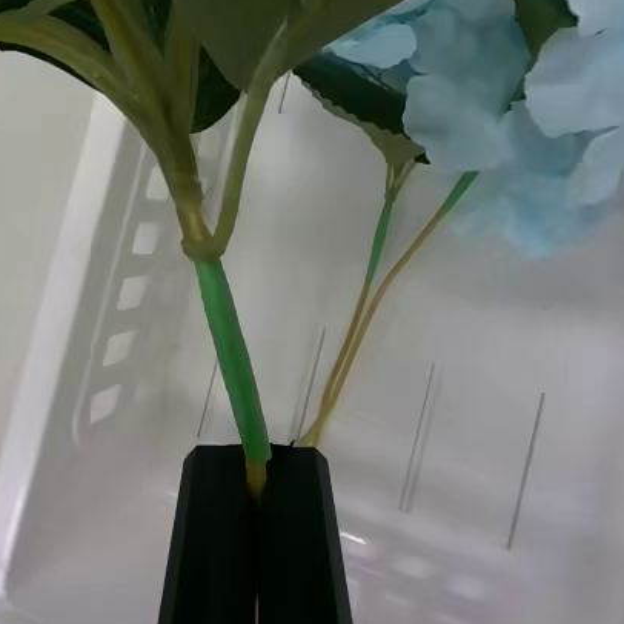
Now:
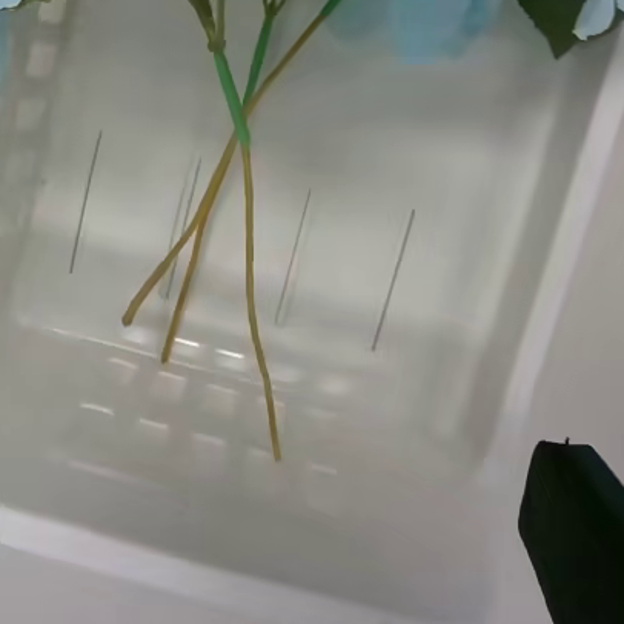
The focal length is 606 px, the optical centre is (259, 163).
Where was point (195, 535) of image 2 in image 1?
out of view
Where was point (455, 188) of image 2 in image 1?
[588, 372]
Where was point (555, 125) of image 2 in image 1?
out of view
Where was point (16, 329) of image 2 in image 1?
[143, 493]
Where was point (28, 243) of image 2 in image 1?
[160, 406]
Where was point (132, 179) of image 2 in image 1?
[260, 348]
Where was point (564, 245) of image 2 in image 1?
out of view
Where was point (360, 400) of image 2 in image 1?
[497, 607]
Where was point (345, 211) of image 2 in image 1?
[470, 391]
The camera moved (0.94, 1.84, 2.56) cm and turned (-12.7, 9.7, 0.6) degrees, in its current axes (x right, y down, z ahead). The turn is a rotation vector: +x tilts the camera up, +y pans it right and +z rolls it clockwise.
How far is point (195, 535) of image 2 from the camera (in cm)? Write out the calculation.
Match in image 1: out of view, so can't triangulate
Estimated depth ≈ 21.0 cm
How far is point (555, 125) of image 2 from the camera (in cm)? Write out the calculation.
Match in image 1: out of view, so can't triangulate
Estimated depth ≈ 28.9 cm
